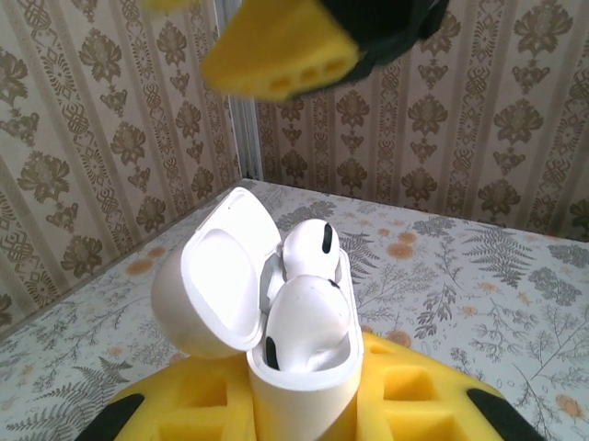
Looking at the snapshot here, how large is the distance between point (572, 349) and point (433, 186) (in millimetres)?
367

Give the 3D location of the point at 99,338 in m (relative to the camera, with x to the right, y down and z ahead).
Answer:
(-0.247, 0.147, 0.444)

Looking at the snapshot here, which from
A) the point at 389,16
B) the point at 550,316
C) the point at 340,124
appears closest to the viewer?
the point at 389,16

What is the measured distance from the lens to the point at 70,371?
40.4 centimetres

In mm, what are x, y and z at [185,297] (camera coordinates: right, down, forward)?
(-17, 11, 54)

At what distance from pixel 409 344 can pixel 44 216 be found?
1.697 ft

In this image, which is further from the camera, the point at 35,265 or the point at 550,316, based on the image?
the point at 35,265

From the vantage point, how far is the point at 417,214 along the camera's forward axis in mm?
647

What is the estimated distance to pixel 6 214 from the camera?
46.3 centimetres

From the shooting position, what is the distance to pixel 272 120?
799mm

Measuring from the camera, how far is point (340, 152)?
750mm

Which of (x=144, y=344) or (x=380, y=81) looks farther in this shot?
(x=380, y=81)

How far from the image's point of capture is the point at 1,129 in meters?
0.440

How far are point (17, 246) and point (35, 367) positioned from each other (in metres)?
0.169

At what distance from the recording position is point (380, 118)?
2.209 ft

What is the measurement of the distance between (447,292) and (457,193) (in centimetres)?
26.6

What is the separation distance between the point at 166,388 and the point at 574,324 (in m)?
0.503

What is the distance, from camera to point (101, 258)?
1.952 ft

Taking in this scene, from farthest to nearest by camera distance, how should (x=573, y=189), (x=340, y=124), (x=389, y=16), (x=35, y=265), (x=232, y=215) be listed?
(x=340, y=124) → (x=573, y=189) → (x=35, y=265) → (x=389, y=16) → (x=232, y=215)

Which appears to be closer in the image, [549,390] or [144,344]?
[549,390]

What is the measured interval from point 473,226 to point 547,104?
0.698 feet

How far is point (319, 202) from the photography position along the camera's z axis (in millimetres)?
708

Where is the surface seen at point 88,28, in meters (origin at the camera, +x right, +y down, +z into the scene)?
(-0.297, -0.274, 0.504)
